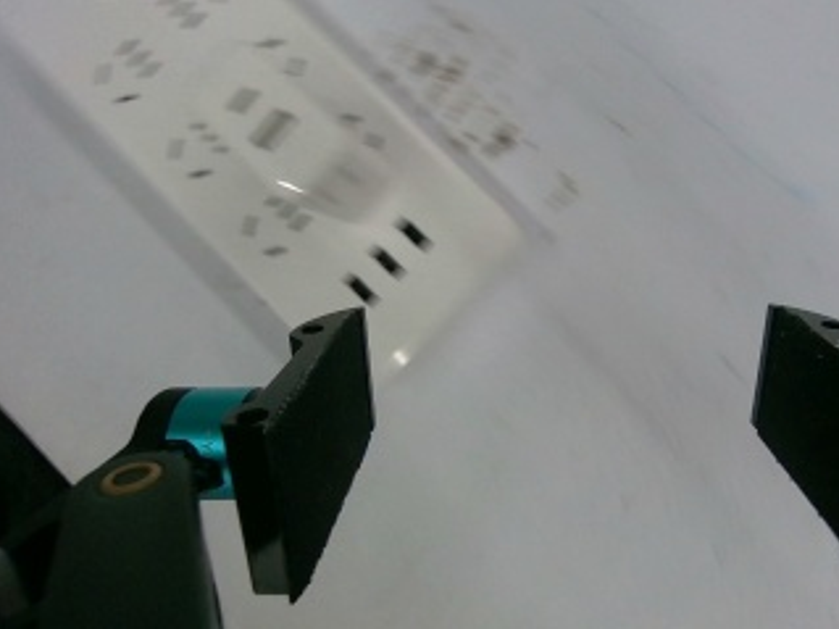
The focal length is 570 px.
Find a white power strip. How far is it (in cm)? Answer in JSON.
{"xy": [340, 211], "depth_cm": 20.7}
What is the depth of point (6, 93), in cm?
24.6
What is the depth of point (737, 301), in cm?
22.2
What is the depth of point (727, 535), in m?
0.221
